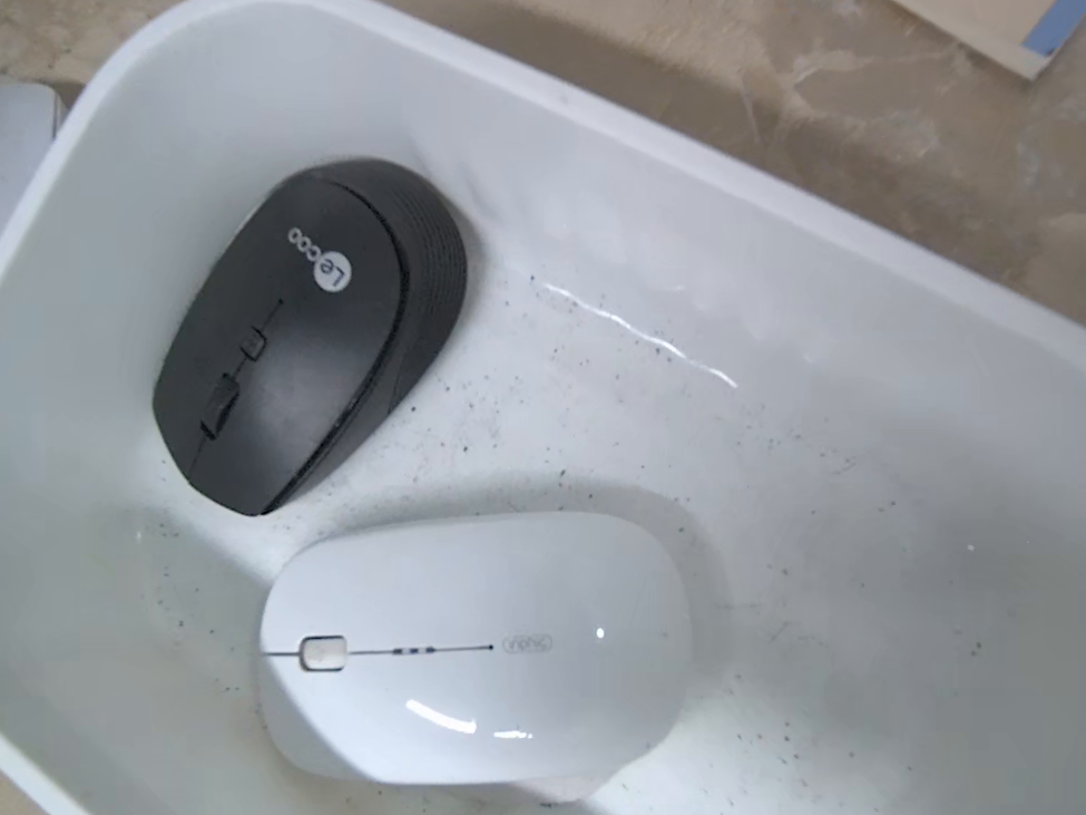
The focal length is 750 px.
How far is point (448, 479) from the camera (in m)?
0.214
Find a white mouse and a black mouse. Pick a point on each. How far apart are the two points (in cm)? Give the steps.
White mouse: at (472, 651), depth: about 17.4 cm
Black mouse: at (316, 326), depth: about 19.3 cm
Difference in the image plane: about 8.5 cm
Depth difference = 19.3 - 17.4 = 1.9 cm
Total distance = sqrt(difference in the image plane^2 + depth difference^2) = sqrt(8.5^2 + 1.9^2) = 8.7 cm
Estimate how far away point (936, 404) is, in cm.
15.6
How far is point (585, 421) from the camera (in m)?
0.209
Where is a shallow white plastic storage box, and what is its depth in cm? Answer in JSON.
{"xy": [940, 506], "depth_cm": 18.8}
